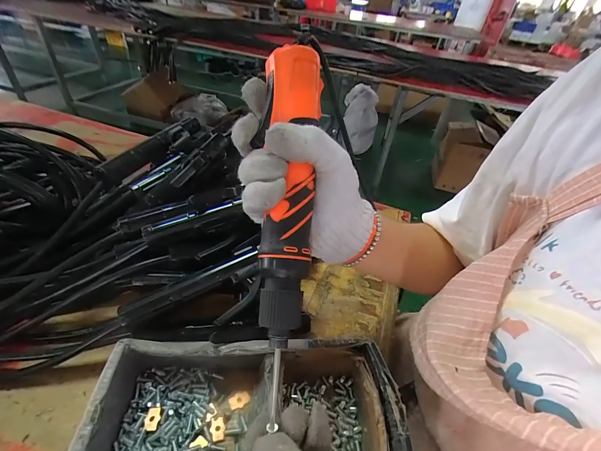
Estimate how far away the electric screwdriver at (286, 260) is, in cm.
22.4
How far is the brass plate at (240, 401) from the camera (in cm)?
30.1
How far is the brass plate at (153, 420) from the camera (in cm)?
27.3
